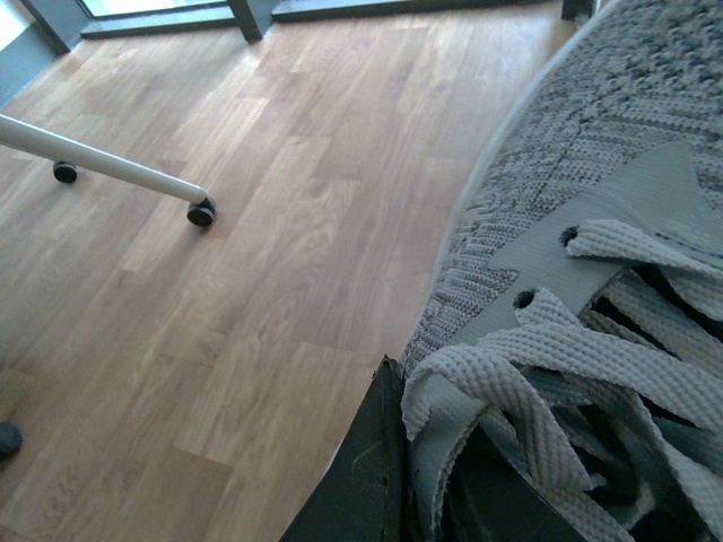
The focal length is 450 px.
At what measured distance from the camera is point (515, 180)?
10.2 cm

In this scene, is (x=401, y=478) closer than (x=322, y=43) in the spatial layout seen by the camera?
Yes

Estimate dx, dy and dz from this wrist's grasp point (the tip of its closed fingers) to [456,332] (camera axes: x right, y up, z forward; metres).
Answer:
(0.010, 0.010, -0.014)

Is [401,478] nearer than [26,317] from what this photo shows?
Yes

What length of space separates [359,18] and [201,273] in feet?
2.701

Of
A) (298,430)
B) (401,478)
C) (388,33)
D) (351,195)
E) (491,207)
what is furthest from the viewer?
(388,33)

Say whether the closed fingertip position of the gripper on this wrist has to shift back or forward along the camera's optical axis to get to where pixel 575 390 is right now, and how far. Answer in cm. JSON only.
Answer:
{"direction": "back", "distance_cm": 2.8}

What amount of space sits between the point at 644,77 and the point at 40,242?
118.7cm

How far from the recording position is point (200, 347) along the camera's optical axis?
0.711 metres

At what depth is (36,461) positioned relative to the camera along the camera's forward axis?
67.8cm

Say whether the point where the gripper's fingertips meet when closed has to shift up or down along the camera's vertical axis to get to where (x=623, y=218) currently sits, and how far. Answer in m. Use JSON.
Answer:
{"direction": "up", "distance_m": 0.032}

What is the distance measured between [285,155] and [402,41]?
42.4cm

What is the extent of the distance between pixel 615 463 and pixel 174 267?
0.849 metres

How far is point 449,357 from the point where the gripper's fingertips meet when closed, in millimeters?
37

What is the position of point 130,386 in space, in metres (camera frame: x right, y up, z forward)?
(-0.366, -0.176, 0.710)

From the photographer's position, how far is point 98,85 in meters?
1.359

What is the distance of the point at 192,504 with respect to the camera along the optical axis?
0.575 meters

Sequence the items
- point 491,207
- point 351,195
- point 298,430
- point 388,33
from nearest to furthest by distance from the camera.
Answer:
point 491,207, point 298,430, point 351,195, point 388,33

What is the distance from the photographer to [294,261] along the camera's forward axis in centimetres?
75.5

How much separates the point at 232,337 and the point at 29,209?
748mm

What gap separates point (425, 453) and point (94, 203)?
45.42 inches

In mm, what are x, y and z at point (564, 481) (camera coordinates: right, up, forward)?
(32, -32, 71)

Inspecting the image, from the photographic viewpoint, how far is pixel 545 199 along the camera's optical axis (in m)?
0.093

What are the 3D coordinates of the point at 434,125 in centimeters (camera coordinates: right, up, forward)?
(13.9, 28.6, 86.0)

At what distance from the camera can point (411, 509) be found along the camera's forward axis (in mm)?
64

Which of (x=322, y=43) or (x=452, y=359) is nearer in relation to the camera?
(x=452, y=359)

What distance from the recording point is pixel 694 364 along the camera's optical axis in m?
0.075
